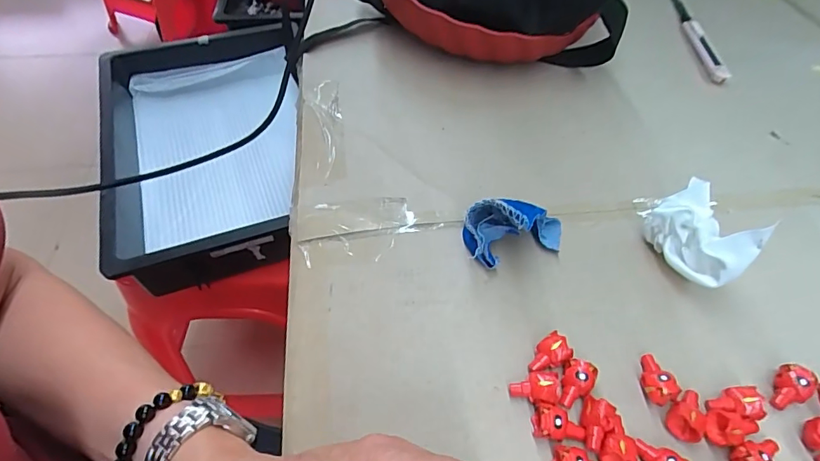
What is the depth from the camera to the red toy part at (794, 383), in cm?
25.0
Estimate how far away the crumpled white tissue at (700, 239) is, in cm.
29.0
